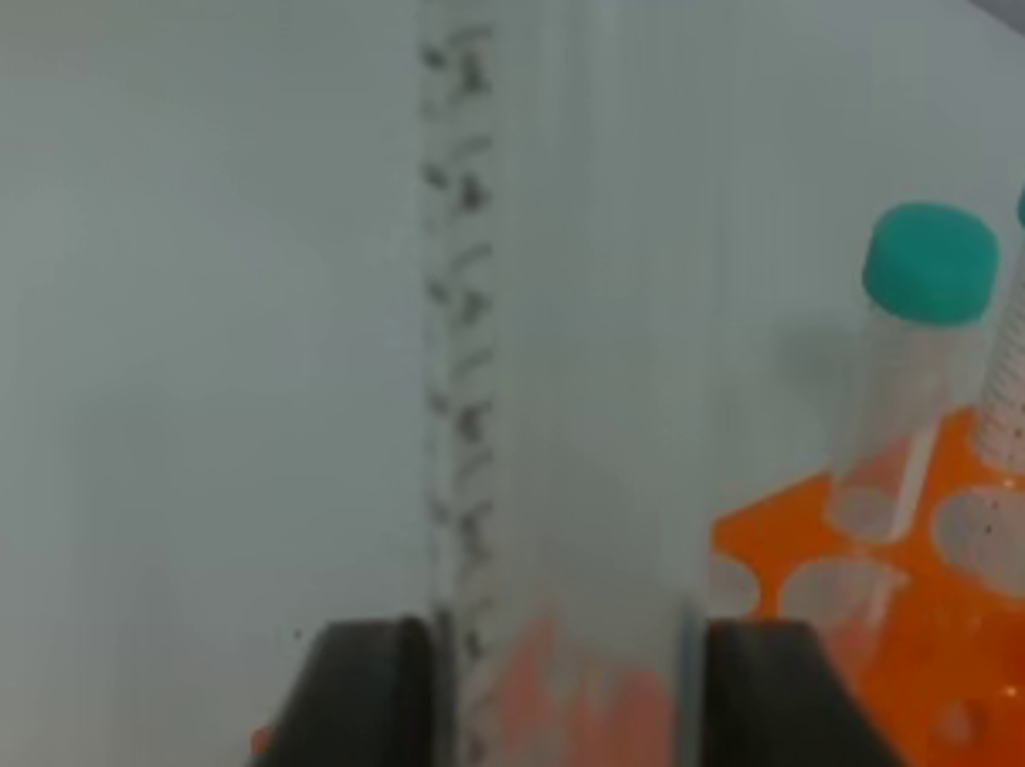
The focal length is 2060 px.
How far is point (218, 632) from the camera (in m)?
0.413
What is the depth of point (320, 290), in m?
0.501
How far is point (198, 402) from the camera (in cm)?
46.6
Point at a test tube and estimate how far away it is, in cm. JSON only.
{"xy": [935, 256], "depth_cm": 33.6}
